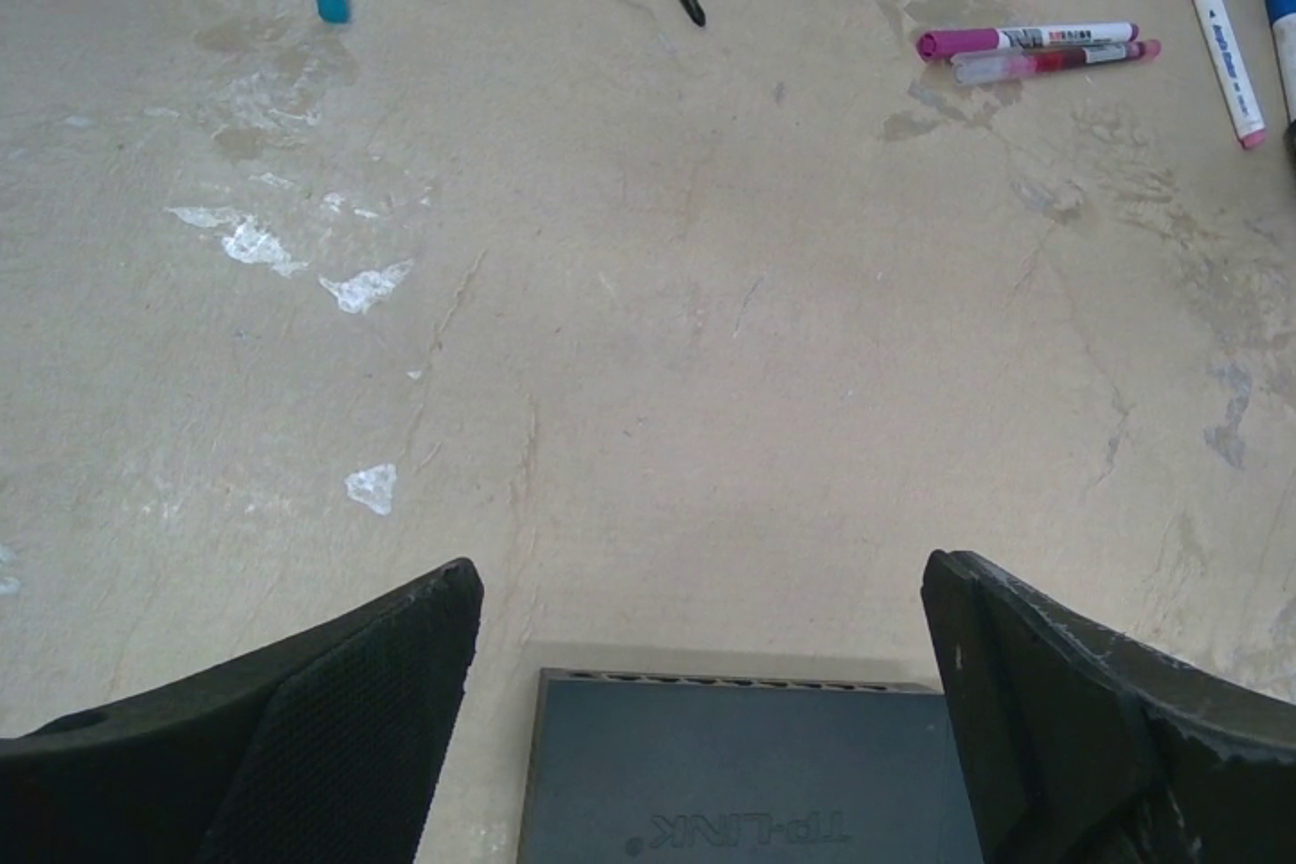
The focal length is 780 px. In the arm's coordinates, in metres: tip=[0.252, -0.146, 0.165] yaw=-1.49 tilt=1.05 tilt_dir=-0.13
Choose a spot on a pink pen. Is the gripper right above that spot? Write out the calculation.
Pink pen: pixel (985, 67)
Going straight down, the gripper lands at: (586, 568)
Gap right in the picture ~ 0.179 m
Gap up in the picture ~ 0.244 m
Picture right, in the arm's axes = (cos(yaw), sin(yaw)) = (cos(-1.49), sin(-1.49)) = (0.081, -0.997)
Picture up, in the arm's axes = (-sin(yaw), cos(yaw)) = (0.997, 0.081)
Move = gap right * picture right + gap up * picture up = 0.179 * (0.081, -0.997) + 0.244 * (0.997, 0.081) = (0.258, -0.159) m
Target = tip + move = (0.252, -0.146) + (0.258, -0.159) = (0.510, -0.305) m
Distance to move = sqrt(0.258**2 + (-0.159)**2) = 0.303 m
Lined up (within 0.02 m)? 0.303 >= 0.02, so no
